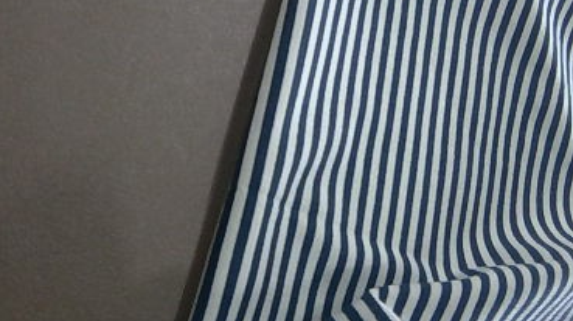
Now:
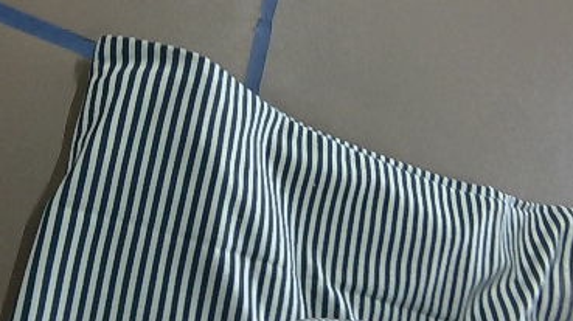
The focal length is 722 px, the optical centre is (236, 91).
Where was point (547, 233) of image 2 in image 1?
out of view
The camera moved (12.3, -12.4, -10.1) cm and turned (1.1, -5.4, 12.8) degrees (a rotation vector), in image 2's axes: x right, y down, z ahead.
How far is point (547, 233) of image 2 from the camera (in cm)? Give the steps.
Same point in image 1: out of view, so can't triangulate
Estimated depth ~ 43.8 cm
